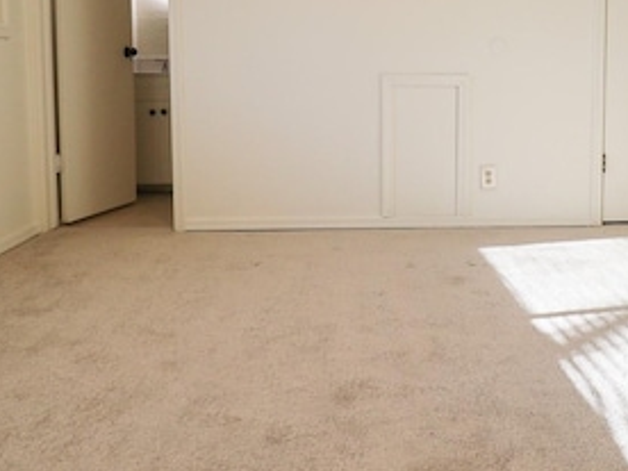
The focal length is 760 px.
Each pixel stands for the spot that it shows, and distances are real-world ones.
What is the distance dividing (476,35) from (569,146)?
0.74 meters

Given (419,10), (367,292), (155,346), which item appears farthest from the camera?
(419,10)

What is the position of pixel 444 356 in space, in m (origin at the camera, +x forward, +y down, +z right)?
(2.16, 0.33, 0.37)

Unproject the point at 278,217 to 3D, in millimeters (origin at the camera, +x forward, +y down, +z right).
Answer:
(3859, -101, -169)

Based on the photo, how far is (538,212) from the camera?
3.79 meters

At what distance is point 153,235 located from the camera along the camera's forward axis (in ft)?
12.5

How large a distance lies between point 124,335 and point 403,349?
0.86 m

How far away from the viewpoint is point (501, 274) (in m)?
2.96

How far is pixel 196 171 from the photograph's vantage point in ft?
12.6

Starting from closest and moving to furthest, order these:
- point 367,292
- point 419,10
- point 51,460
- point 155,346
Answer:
point 51,460 → point 155,346 → point 367,292 → point 419,10

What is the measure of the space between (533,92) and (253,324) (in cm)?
200

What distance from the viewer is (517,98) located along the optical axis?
3.67m

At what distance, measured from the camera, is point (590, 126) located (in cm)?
369

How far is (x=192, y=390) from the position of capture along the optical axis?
2.01m

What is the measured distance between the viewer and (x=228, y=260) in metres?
3.30

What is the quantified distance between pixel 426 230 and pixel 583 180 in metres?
0.84

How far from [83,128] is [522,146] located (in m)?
2.28

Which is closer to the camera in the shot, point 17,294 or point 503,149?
point 17,294

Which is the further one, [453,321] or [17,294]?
[17,294]

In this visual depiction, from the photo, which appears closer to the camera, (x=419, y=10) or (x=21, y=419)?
(x=21, y=419)

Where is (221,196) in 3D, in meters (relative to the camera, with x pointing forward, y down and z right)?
(3.85, -0.20, -0.45)

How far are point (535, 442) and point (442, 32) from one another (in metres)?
2.45

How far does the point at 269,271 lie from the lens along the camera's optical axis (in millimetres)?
3094
